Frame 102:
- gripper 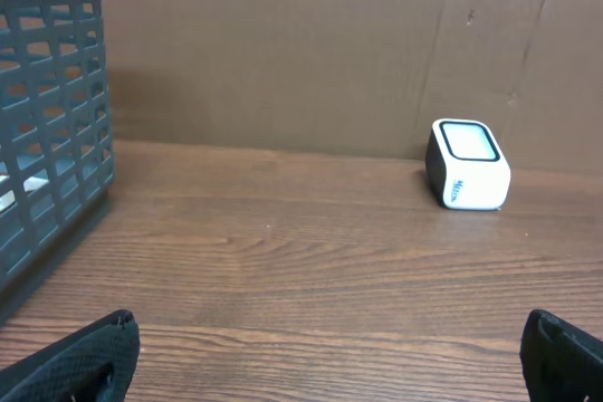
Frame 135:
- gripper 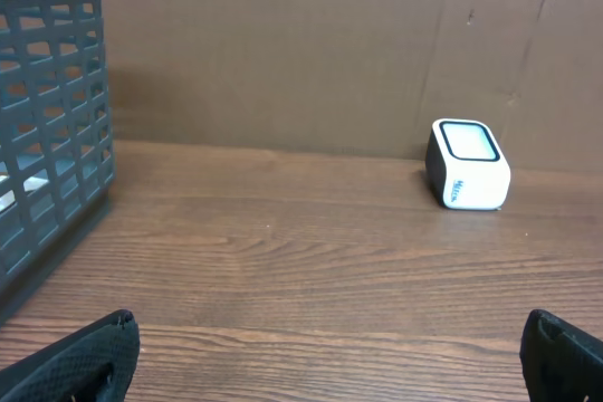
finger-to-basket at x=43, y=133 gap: 295 millimetres
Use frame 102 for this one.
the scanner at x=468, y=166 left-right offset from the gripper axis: Right by 186 millimetres
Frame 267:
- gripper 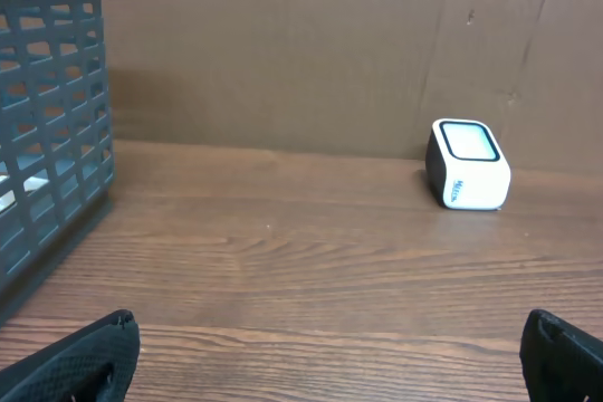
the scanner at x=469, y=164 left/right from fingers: Right by 189 millimetres
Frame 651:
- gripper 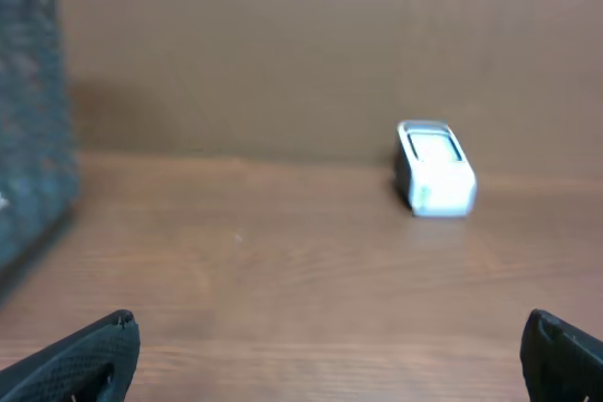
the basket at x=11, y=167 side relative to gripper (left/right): Left
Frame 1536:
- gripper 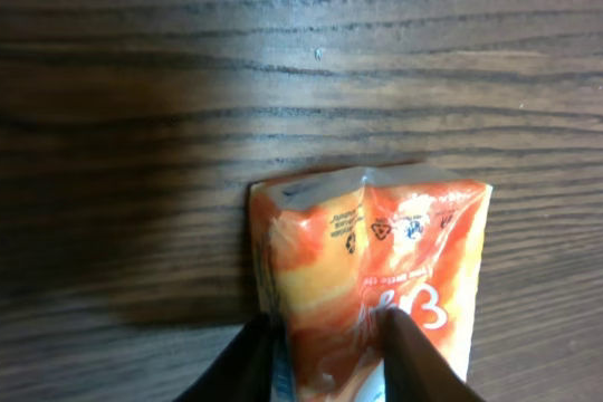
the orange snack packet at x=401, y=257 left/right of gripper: Right
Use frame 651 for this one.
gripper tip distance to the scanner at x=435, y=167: 429 millimetres
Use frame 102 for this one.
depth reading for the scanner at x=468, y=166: 466 millimetres
